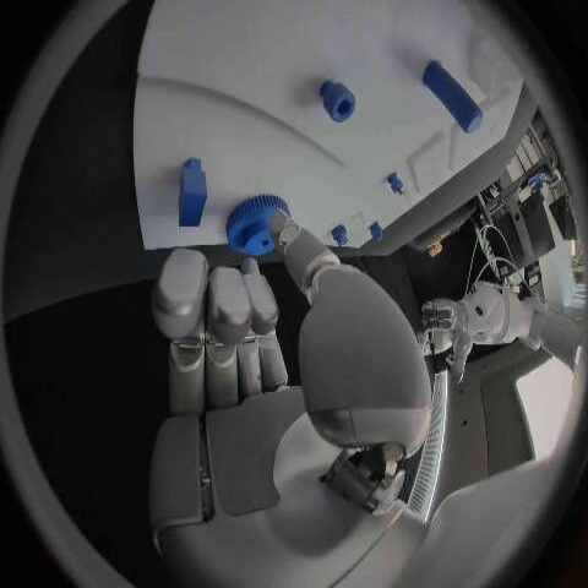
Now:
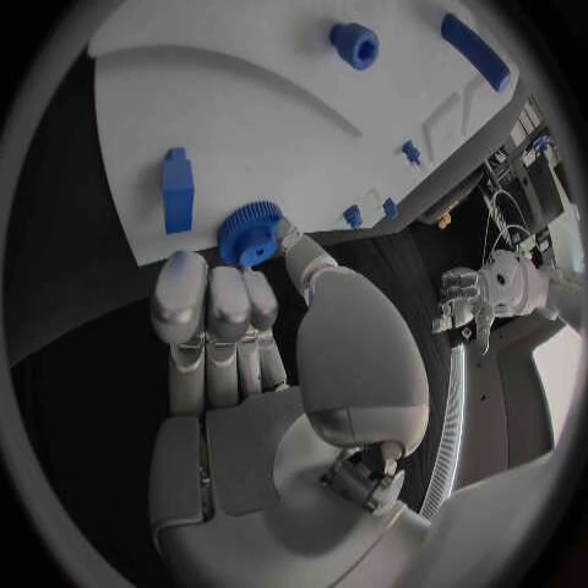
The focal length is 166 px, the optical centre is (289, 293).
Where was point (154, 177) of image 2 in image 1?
[174, 178]
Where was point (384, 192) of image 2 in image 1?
[370, 217]
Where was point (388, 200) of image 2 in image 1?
[375, 224]
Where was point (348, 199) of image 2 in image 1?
[335, 219]
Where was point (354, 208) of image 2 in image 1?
[341, 228]
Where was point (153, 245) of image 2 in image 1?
[163, 235]
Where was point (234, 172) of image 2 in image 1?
[238, 185]
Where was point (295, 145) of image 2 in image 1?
[289, 170]
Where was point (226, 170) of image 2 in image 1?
[231, 183]
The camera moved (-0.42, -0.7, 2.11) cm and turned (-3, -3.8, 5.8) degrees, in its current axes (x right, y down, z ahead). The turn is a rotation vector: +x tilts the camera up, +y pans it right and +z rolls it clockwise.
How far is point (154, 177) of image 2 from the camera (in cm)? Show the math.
In image 1: (174, 178)
Lens distortion: too large to triangulate
Estimated depth ≈ 5.9 cm
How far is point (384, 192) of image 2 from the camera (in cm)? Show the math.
In image 1: (370, 217)
Lens distortion: too large to triangulate
Estimated depth ≈ 19.8 cm
